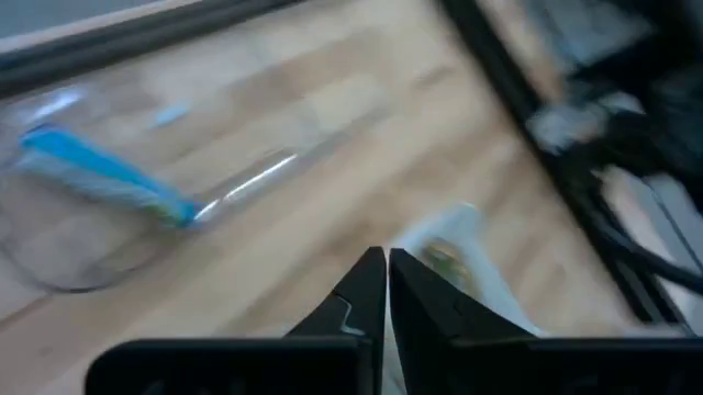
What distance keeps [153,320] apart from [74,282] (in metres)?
0.058

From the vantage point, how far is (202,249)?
28.6 centimetres

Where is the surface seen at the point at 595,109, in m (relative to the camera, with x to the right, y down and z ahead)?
(0.392, -0.149, 0.572)

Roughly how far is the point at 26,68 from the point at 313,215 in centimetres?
23.9

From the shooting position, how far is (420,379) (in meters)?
0.074

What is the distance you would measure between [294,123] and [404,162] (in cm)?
13.1

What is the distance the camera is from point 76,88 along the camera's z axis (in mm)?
271

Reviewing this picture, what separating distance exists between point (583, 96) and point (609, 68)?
0.138 meters

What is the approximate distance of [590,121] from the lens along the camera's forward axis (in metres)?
0.548

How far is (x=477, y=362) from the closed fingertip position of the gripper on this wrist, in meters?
0.062

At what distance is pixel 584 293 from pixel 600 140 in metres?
0.211

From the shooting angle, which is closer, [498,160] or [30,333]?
[30,333]

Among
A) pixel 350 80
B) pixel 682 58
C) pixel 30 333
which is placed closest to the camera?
pixel 30 333

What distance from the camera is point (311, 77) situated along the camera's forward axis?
0.372 metres

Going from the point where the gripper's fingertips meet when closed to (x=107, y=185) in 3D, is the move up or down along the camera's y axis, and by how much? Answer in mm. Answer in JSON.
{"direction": "up", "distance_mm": 29}

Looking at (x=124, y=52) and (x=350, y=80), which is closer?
(x=124, y=52)

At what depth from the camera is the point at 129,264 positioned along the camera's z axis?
0.261 metres

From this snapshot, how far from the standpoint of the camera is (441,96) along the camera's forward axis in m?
0.454

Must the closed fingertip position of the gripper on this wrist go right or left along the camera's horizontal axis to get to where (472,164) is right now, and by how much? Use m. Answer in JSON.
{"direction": "right", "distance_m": 0.140}

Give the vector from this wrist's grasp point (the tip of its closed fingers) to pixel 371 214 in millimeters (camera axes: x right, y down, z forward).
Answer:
(8, -5, 257)

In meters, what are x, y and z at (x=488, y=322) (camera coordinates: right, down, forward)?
(0.024, 0.021, 0.062)

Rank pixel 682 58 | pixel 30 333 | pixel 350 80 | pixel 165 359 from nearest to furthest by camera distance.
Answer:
pixel 165 359
pixel 30 333
pixel 350 80
pixel 682 58

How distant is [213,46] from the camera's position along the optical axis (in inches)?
12.98

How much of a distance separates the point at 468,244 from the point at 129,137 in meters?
0.316

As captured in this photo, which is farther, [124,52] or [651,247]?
[651,247]

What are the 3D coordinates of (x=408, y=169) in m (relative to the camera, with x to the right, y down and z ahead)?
(0.060, -0.035, 0.402)

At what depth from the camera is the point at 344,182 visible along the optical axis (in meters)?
0.361
